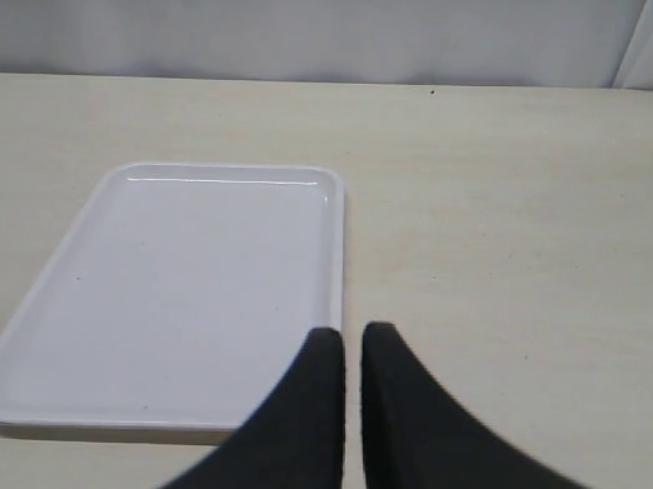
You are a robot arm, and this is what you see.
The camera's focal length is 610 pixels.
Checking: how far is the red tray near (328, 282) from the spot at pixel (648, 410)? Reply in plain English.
There isn't a red tray in this view.

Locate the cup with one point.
I don't see the cup anywhere in the frame.

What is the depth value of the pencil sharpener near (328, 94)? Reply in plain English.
This photo doesn't show any pencil sharpener.

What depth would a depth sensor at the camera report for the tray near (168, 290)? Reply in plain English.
The image puts the tray near (168, 290) at a depth of 16.3 inches.

